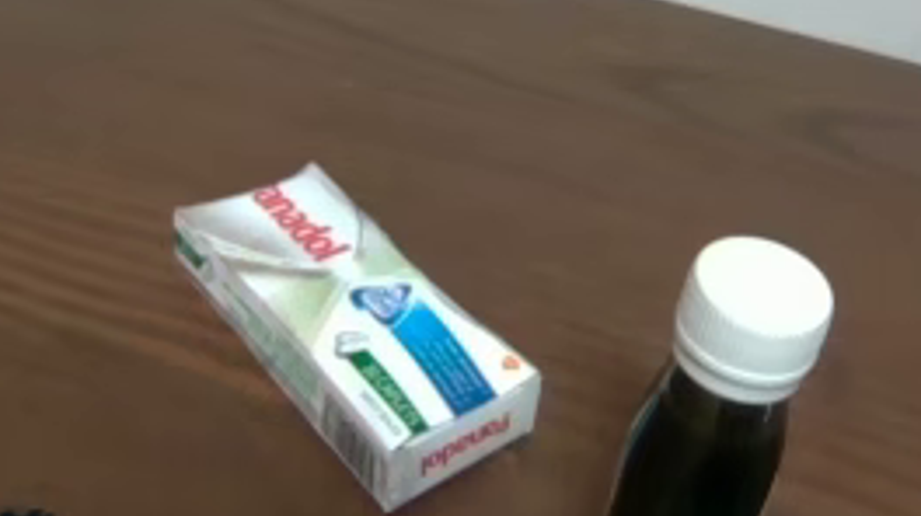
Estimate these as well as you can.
Suppose the white cap at (758,291) and the smooth white Panadol packet at (409,385) swapped spots. In the image, which side of the smooth white Panadol packet at (409,385) would the white cap at (758,291) then be on: right or left?
left
If a zoomed-in crop is centered on the white cap at (758,291) and I want it on the smooth white Panadol packet at (409,385) instead, which way do I slide the crop, right or left?
left
